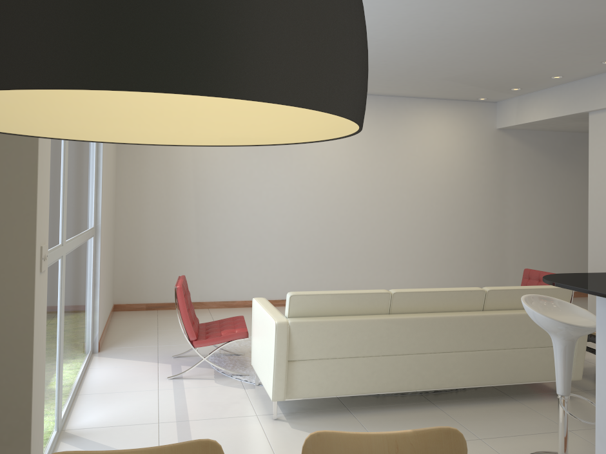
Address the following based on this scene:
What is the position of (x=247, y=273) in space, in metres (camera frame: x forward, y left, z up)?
(8.30, 0.80, -0.67)

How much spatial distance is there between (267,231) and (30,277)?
243 inches

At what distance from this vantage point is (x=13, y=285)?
2174mm

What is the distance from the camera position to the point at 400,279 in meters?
8.91

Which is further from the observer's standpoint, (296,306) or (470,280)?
(470,280)

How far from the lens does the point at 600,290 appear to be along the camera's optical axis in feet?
8.58

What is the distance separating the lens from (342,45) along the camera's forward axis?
0.63 m

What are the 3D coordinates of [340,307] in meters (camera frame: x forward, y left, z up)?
(4.21, -0.27, -0.58)

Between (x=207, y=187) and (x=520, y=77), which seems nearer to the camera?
(x=520, y=77)

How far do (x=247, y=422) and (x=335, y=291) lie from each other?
1.11m

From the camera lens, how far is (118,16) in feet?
1.62

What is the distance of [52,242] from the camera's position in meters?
3.44

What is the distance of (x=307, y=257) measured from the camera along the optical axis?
852 cm

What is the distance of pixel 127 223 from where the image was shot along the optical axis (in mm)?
7846

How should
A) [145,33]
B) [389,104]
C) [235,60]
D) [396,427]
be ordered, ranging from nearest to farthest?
[145,33], [235,60], [396,427], [389,104]

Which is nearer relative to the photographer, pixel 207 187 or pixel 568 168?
pixel 207 187

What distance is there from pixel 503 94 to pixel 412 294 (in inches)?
211

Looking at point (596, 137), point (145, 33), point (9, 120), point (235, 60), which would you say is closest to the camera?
point (145, 33)

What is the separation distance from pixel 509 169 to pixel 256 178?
4.18m

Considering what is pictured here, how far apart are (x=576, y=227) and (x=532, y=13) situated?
5876 millimetres

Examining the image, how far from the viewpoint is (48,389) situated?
347 cm

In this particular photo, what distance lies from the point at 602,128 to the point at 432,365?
4.51 meters

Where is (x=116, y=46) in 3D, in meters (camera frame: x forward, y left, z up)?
(0.50, 0.17, 0.16)
